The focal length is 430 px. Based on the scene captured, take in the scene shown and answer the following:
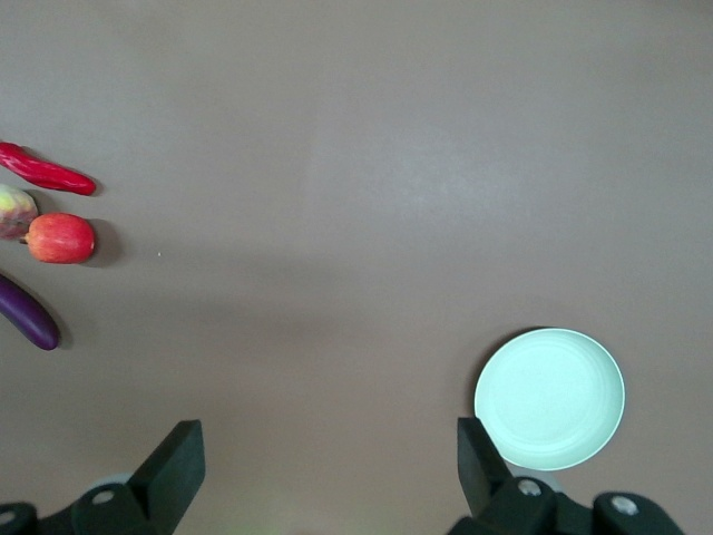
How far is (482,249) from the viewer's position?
63.9 centimetres

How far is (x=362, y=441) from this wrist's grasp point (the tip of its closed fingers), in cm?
55.8

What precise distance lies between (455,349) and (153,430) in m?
0.494

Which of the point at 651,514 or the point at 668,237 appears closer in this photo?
the point at 651,514

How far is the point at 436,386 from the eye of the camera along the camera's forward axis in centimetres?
66.7

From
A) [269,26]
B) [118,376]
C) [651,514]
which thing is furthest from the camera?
[118,376]

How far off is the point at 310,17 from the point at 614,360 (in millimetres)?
665

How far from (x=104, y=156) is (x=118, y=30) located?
17.8cm

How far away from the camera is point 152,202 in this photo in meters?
0.635

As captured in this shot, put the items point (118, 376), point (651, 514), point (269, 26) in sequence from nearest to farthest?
point (651, 514)
point (269, 26)
point (118, 376)

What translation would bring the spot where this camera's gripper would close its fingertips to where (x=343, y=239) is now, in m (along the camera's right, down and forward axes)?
(-0.012, -0.104, 0.475)

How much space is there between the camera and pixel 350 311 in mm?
653

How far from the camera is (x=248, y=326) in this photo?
2.158 ft

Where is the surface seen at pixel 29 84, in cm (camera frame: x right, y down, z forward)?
(-47.5, -26.7, 61.6)

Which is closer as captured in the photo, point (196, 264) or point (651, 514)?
point (651, 514)

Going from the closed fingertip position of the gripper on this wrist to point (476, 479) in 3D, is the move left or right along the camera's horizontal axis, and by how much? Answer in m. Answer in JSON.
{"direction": "right", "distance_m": 0.045}

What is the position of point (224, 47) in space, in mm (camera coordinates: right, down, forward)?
(-191, -315, 607)

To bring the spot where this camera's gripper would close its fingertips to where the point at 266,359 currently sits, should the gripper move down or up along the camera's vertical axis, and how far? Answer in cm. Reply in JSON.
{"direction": "down", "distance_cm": 7.9}

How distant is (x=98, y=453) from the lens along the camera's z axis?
2.257 feet

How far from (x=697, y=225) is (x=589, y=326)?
212mm

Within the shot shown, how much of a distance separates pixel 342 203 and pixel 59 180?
40.0cm

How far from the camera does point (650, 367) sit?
0.657 metres

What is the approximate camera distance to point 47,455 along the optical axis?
0.689 metres

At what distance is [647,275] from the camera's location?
0.639m

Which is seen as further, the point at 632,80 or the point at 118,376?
the point at 118,376

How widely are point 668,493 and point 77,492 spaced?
37.53 inches

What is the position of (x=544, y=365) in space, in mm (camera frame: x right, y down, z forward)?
(281, 146, 653)
